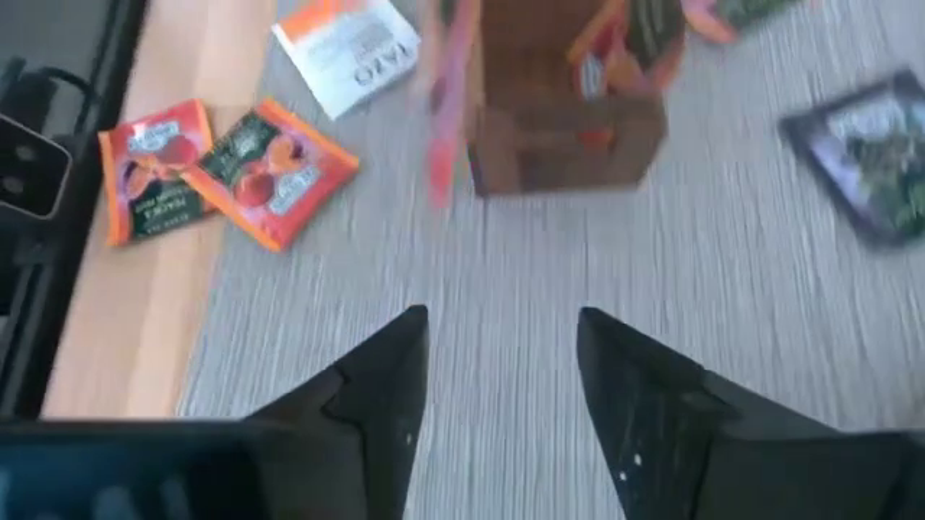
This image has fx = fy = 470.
**If the box drawn around the dark sachet at (x=856, y=136) is expanded until it covers the red-orange tea sachet at (x=275, y=168) too, which vertical edge of the box stays where it was, the right or left one?**
right

**If a pan meant to centre the dark sachet at (x=856, y=136) went the wrong way, which edge of the view would the dark sachet at (x=856, y=136) drift toward, right or left?**
right

**Taking the red-orange tea sachet at (x=275, y=168) as zero, is the gripper's sideways error toward the camera's left or right?**
right

